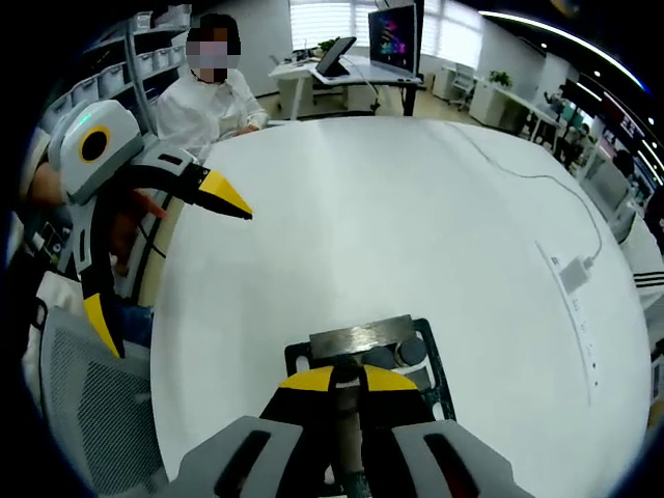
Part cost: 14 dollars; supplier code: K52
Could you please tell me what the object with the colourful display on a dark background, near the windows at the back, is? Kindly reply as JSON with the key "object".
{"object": "monitor"}
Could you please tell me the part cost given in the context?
The part cost is 14 dollars.
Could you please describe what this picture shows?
A wide-angle view of an office shows a white table with a black tray holding metal and dark round parts, yellow-tipped gripper jaws over the tray, another gripper at the left, and a person in a white shirt seated behind.
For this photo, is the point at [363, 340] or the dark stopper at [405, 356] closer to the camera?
dark stopper
